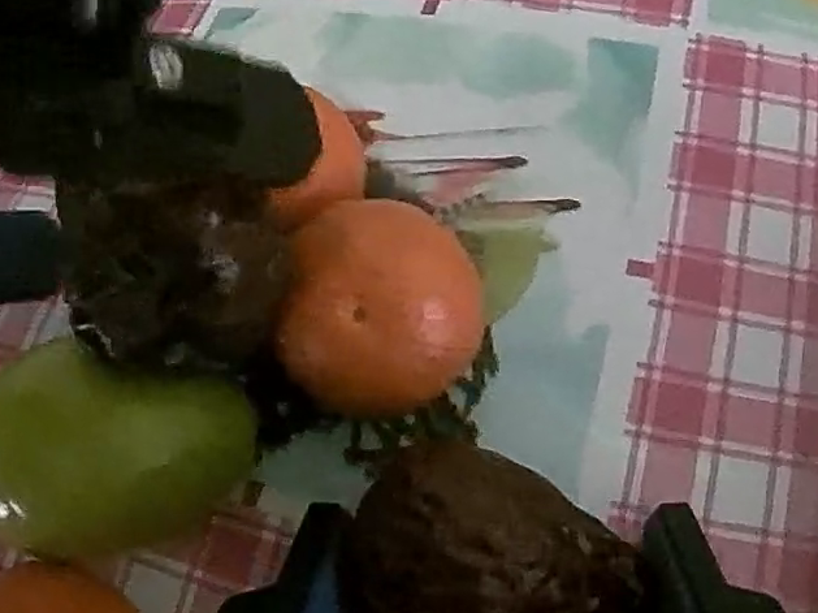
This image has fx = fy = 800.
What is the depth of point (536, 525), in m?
0.102
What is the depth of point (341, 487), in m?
0.134
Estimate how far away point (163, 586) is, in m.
0.127
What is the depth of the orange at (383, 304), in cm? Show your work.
True size ~ 3.5 cm
Opposite edges: (365, 418), (400, 201)
Size in pixels = sqrt((400 - 365)**2 + (418 - 201)**2) = 220 px
Distance = focal length * true size / size in pixels = 800 * 3.5 / 220 = 12.7 cm
